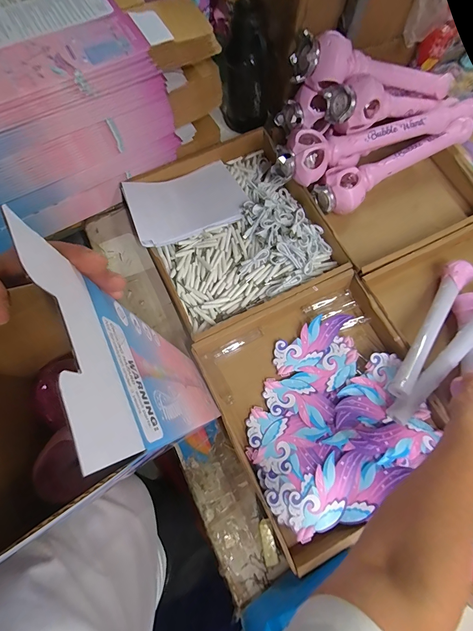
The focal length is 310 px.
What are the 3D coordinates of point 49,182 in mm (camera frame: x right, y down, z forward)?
(-339, -241, 559)

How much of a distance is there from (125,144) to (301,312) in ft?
1.525

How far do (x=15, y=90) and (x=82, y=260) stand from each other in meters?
0.446

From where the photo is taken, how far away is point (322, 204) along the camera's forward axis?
0.654 m

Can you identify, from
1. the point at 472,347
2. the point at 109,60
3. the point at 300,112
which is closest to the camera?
the point at 109,60

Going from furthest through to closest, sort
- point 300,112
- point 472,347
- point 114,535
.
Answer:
point 300,112 → point 472,347 → point 114,535

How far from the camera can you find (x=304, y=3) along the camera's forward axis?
1.761 feet

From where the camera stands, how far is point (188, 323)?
57.8cm

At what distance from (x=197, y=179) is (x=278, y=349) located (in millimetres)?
414

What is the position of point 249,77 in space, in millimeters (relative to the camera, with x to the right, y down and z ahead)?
(27, -493, 640)

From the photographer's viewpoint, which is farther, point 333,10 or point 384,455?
point 333,10

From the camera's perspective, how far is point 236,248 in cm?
64.6

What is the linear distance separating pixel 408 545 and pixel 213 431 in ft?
1.143

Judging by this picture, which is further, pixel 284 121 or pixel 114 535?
pixel 284 121

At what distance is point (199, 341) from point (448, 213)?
0.601 m

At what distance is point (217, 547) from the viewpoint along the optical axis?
1.637 feet

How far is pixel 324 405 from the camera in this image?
0.547 meters

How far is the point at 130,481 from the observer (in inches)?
15.28

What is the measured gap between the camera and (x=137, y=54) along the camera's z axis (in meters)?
0.469

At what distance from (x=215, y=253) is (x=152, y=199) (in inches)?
6.92

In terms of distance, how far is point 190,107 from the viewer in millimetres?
592

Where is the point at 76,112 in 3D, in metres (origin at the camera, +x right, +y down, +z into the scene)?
(-0.254, -0.321, 0.487)

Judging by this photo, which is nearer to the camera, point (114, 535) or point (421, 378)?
point (114, 535)
